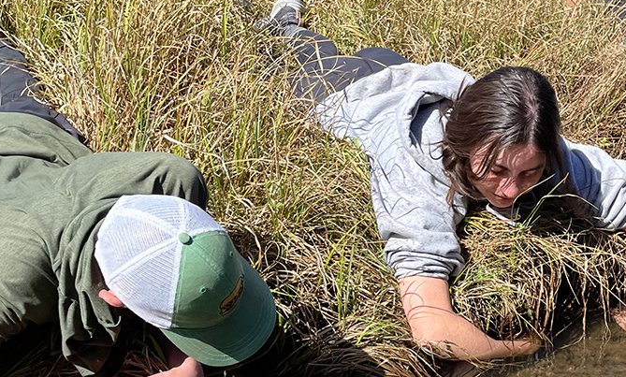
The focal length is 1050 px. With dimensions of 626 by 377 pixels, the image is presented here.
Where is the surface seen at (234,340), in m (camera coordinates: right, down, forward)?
(-0.19, 0.38, 2.64)

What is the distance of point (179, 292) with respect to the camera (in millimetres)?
2424

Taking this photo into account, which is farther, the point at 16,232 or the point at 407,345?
the point at 407,345

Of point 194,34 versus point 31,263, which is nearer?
point 31,263

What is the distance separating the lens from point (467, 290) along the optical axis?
3.59 metres

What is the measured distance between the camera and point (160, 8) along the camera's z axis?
13.5 feet

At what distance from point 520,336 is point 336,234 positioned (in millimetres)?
743

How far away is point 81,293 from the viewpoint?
8.38ft

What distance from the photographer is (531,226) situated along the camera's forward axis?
3.72 metres

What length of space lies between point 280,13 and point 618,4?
5.72ft

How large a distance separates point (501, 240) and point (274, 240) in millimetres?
790

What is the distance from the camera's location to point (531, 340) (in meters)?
3.58

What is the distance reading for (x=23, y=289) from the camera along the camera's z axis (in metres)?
2.57

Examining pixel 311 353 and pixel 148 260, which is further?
pixel 311 353

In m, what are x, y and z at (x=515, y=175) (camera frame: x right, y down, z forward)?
(0.65, -0.04, 3.33)

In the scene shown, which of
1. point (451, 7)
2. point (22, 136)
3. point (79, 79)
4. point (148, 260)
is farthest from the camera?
point (451, 7)

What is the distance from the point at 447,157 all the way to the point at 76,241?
1.40 m

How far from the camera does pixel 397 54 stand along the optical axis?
429 cm

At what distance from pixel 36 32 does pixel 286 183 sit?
50.7 inches

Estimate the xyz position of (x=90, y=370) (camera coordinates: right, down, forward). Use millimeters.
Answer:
(-598, 493, 2895)

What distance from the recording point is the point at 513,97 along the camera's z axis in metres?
3.24

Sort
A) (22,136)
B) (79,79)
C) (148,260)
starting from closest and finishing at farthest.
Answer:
(148,260)
(22,136)
(79,79)

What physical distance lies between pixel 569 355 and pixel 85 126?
6.23 feet
